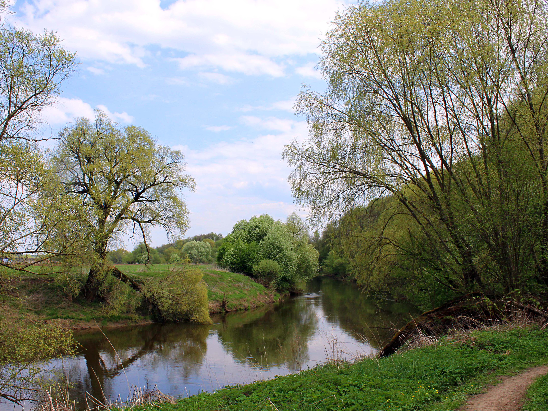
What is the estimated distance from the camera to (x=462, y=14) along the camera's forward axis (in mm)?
11096

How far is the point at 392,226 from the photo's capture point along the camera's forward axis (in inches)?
586

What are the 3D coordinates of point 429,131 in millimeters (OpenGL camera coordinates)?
(5029, 2395, -11382)

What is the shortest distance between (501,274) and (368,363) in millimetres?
5578

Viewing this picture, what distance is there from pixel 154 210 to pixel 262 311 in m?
12.3

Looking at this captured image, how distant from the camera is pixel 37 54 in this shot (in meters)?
9.09

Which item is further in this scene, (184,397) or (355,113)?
(355,113)

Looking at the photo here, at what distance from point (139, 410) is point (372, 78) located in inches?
465

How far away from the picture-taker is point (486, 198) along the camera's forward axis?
1049 centimetres

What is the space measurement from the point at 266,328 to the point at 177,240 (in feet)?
28.4

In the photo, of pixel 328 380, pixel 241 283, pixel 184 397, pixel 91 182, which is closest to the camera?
pixel 328 380

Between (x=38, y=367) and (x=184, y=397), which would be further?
(x=184, y=397)

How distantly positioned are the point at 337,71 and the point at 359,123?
214 centimetres

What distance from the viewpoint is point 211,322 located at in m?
22.8

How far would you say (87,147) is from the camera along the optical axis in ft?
68.9

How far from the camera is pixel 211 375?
12.3m

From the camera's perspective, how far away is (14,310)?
1054 cm

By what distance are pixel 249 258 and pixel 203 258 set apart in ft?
111

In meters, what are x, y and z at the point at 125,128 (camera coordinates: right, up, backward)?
(-9.93, 5.11, -22.70)

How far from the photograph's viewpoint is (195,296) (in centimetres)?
2218

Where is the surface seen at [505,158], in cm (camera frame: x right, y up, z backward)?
(648, 130, -992)

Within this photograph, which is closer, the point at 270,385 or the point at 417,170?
the point at 270,385

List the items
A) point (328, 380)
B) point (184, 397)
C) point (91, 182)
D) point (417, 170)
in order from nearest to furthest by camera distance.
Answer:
point (328, 380) < point (184, 397) < point (417, 170) < point (91, 182)
